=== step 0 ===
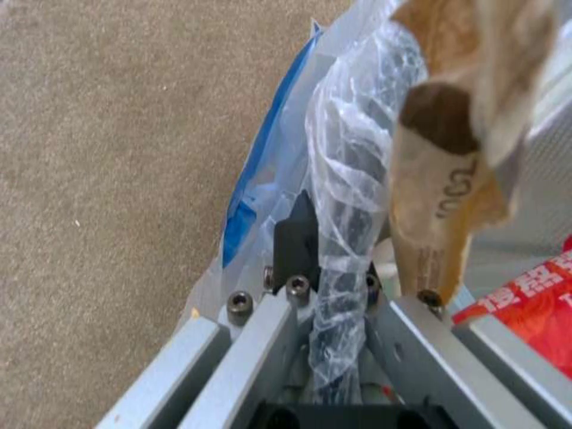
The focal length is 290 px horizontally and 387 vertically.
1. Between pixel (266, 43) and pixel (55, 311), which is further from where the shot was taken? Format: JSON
{"estimate": "pixel (266, 43)"}
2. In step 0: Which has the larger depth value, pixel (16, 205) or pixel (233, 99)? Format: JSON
{"estimate": "pixel (233, 99)"}
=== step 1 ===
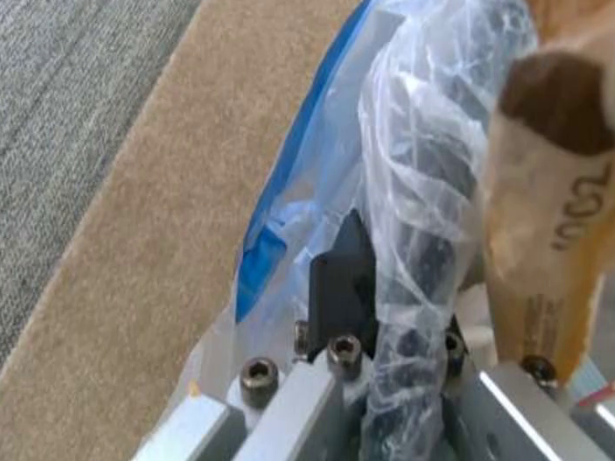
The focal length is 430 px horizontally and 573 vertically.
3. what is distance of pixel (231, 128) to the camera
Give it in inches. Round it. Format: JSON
{"estimate_in": 20}
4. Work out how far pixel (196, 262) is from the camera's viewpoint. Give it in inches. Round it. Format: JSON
{"estimate_in": 17}
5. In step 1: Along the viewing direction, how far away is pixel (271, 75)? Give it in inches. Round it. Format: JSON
{"estimate_in": 21}
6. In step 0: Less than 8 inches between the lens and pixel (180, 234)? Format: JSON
{"estimate": false}
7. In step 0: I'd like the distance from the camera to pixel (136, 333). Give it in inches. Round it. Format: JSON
{"estimate_in": 13}
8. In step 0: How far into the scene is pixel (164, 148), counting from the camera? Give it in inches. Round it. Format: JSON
{"estimate_in": 14}
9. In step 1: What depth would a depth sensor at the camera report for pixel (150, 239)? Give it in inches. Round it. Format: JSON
{"estimate_in": 17}
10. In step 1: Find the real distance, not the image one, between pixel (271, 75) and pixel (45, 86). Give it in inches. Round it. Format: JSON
{"estimate_in": 10}
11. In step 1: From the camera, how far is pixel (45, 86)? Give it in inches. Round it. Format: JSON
{"estimate_in": 19}
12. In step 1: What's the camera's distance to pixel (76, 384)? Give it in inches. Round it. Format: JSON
{"estimate_in": 15}
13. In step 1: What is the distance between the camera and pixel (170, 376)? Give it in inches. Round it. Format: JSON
{"estimate_in": 15}
